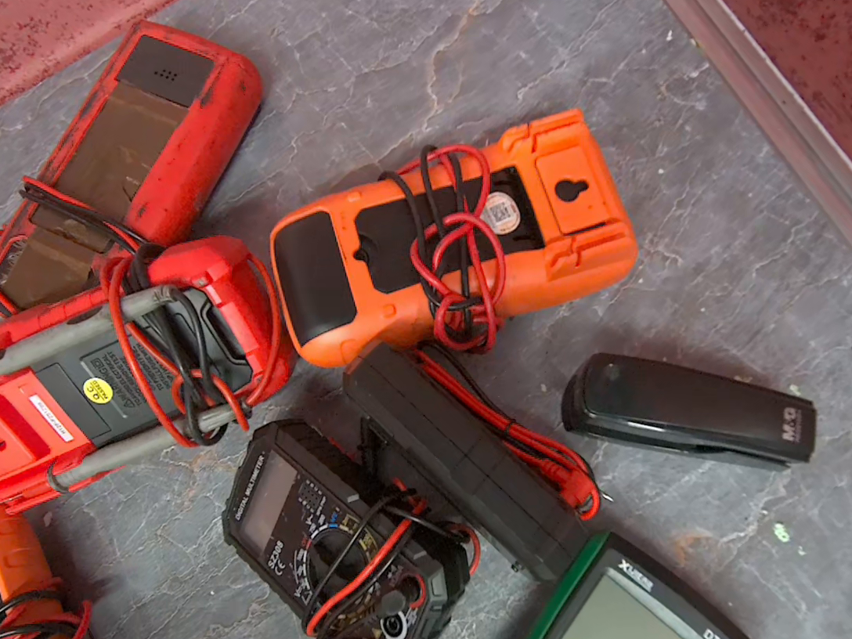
The breadth of the face-down orange meter near (x=370, y=274) is about 0.090 metres.
At full length, the face-down orange meter near (x=370, y=274) measures close to 0.167 metres.
In camera coordinates, the face-down orange meter near (x=370, y=274) has a depth of 0.241 metres.
